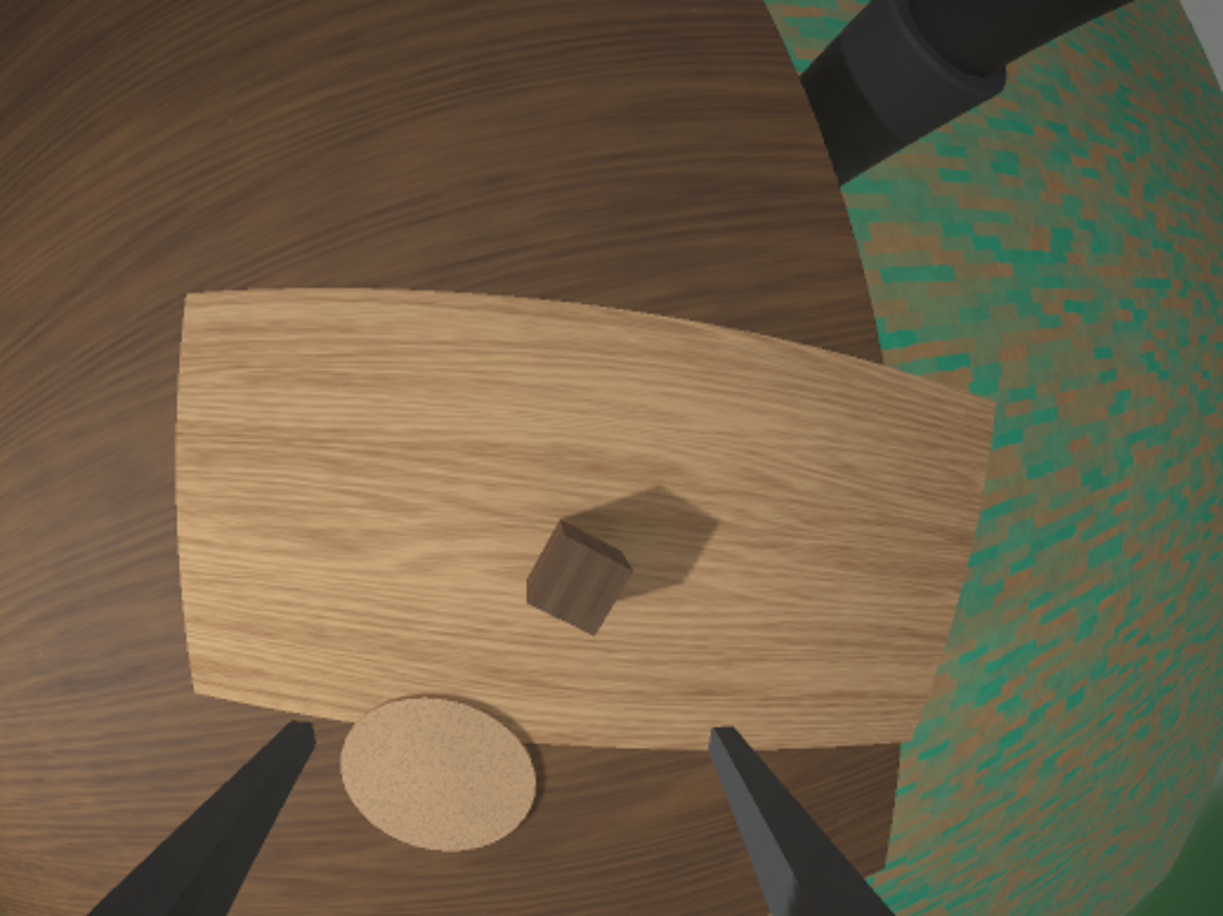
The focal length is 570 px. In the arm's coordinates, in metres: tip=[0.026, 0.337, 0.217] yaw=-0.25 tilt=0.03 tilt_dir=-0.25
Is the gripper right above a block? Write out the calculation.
Block: at (577, 577)
Spot straight below the gripper: (519, 540)
Error right in the image ≈ 0.023 m
Error up in the image ≈ -0.006 m
Image right, in the arm's axes = (cos(yaw), sin(yaw)) = (cos(-0.25), sin(-0.25)) = (0.969, -0.247)
Image up, in the arm's axes = (-sin(yaw), cos(yaw)) = (0.247, 0.969)
Move = error right · image right + error up · image up = 0.023 · (0.969, -0.247) + (-0.006) · (0.247, 0.969) = (0.021, -0.011) m
New position = tip + move = (0.026, 0.337) + (0.021, -0.011) = (0.047, 0.326) m
Distance to move = √(0.021² + (-0.011)²) = 0.024 m
Lined up (within 0.02 m)? 0.024 ≥ 0.02, so no
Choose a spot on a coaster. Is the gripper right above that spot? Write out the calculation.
Coaster: at (437, 773)
Spot straight below the gripper: (519, 540)
Error right in the image ≈ -0.044 m
Error up in the image ≈ -0.121 m
Image right, in the arm's axes = (cos(yaw), sin(yaw)) = (cos(-0.25), sin(-0.25)) = (0.969, -0.247)
Image up, in the arm's axes = (-sin(yaw), cos(yaw)) = (0.247, 0.969)
Move = error right · image right + error up · image up = -0.044 · (0.969, -0.247) + (-0.121) · (0.247, 0.969) = (-0.073, -0.106) m
New position = tip + move = (0.026, 0.337) + (-0.073, -0.106) = (-0.047, 0.231) m
Distance to move = √((-0.073)² + (-0.106)²) = 0.129 m
Lined up (within 0.02 m)? 0.129 ≥ 0.02, so no
